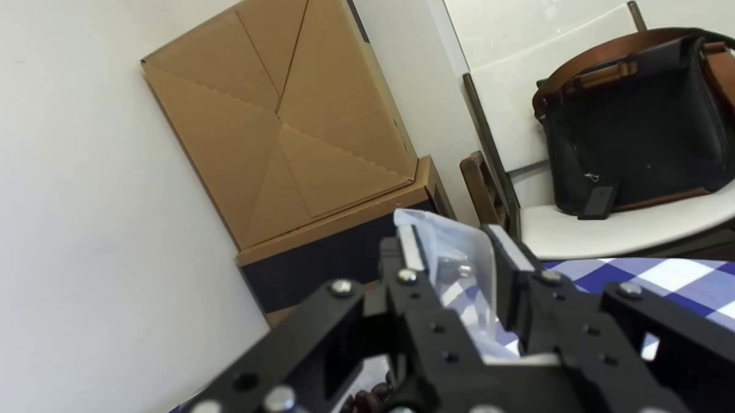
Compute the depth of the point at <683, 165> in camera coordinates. 92.2 cm
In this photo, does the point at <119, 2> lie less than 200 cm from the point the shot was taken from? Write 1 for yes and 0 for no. 1
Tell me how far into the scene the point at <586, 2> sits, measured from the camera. 157.0 cm
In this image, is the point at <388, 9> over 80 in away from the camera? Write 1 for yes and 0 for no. 0
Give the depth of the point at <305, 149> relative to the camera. 109.7 cm
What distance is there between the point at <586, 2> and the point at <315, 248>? 128.8 cm
